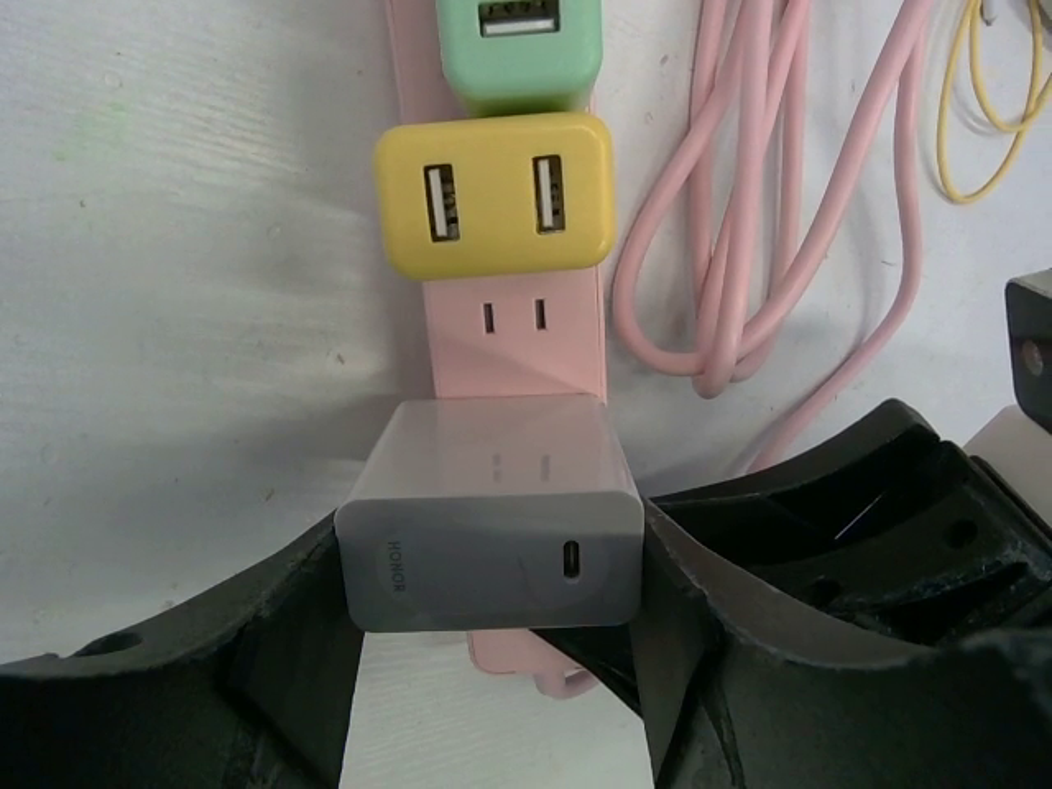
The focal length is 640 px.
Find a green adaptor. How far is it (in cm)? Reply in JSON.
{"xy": [523, 48], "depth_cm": 11.8}
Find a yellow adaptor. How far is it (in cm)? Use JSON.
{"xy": [493, 194], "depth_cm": 12.4}
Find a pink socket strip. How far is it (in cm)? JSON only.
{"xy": [513, 337], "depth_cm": 15.8}
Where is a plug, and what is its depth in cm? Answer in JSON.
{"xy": [487, 535], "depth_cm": 11.2}
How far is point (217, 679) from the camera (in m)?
0.070
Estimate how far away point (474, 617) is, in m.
0.116
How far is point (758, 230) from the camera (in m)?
0.243
